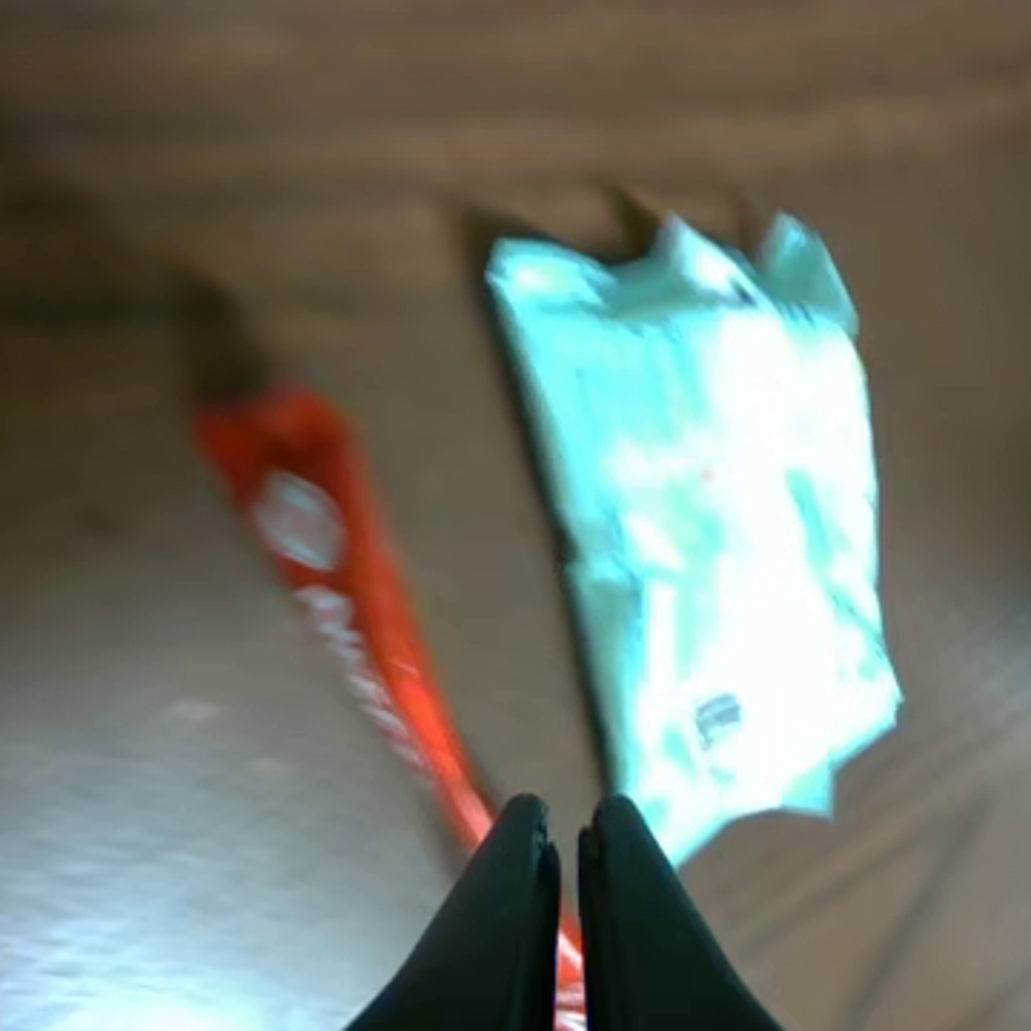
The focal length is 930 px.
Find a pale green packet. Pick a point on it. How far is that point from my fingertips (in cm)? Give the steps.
Where the fingertips would meet: at (549, 846), depth ~ 9.5 cm
Pale green packet: at (683, 347), depth ~ 17.5 cm
Ahead = object depth - fingertip depth = 17.5 - 9.5 = 8.0 cm
Right of the fingertips ~ 2.4 cm
Down from the fingertips ~ -6.6 cm
Straight-line distance = sqrt(ahead**2 + right**2 + down**2) = sqrt(8.0**2 + 2.4**2 + (-6.6)**2) = 10.6 cm
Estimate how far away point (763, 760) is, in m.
0.208
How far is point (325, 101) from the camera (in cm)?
16.7
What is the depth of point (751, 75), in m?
0.221
